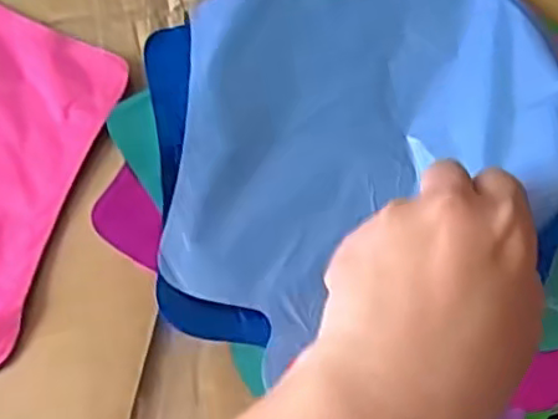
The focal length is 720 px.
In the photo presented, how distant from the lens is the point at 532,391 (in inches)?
12.10

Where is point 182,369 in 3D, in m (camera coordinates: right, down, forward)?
(-0.041, 0.069, 0.320)

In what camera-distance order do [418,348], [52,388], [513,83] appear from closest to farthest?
1. [418,348]
2. [52,388]
3. [513,83]

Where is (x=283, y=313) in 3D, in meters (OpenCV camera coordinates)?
(0.003, 0.046, 0.319)

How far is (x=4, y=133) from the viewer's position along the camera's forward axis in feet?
1.221

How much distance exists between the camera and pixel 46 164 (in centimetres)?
36.4

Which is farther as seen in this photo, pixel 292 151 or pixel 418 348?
pixel 292 151

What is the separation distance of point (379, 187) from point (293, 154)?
4.4 centimetres

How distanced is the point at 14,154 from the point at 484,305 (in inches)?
9.62

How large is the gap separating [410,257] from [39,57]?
245 millimetres

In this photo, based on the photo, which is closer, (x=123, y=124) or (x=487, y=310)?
(x=487, y=310)

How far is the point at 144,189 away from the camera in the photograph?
0.351 metres

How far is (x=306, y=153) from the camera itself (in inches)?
13.93

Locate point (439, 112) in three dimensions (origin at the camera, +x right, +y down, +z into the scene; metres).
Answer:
(0.081, -0.049, 0.360)

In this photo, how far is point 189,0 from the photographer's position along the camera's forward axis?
0.410 m

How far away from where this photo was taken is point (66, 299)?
33.2cm

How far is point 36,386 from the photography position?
1.034 ft

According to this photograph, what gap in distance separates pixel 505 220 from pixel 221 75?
18.2 centimetres

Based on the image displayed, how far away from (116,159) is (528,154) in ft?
0.639

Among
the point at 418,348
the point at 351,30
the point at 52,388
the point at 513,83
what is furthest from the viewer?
the point at 351,30

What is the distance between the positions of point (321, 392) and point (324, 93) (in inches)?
7.48

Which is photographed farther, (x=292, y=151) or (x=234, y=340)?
(x=292, y=151)

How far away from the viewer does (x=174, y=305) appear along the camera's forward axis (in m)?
0.320
